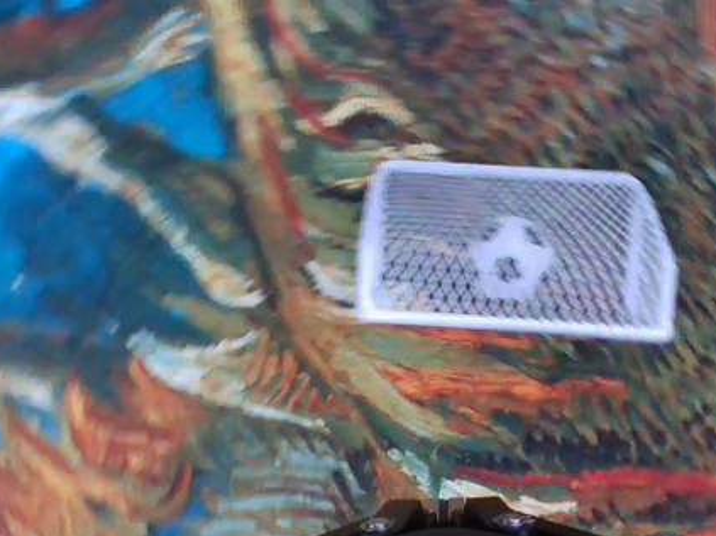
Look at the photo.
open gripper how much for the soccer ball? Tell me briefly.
3.4 centimeters wide.

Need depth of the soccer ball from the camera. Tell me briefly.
Depth: 32.2 centimeters.

